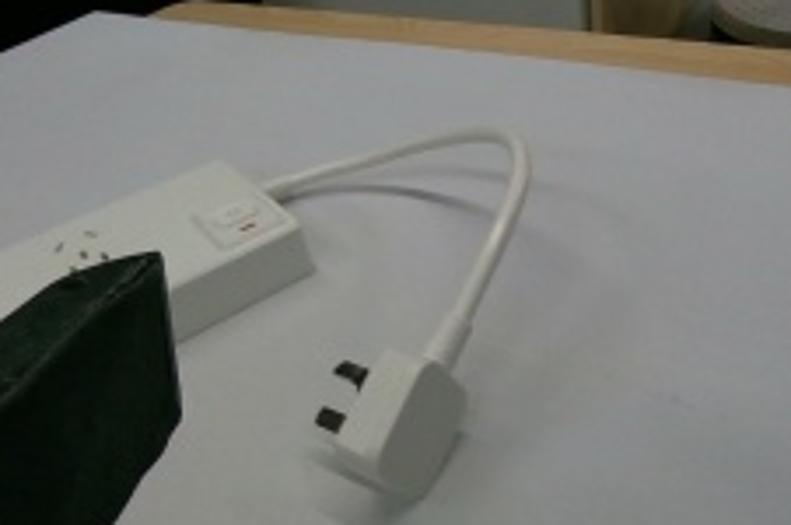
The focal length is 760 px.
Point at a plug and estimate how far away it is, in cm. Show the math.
Pixel: (397, 432)
Edge pixels: (364, 478), (415, 359)
Size in pixels = √((415 − 364)² + (478 − 359)²) = 129 px
Actual size ≈ 3.5 cm
Depth = focal length × actual size / size in pixels = 760 × 3.5 / 129 = 20.6 cm
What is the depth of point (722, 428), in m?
0.230
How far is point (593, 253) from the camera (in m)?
0.309
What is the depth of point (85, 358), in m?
0.073
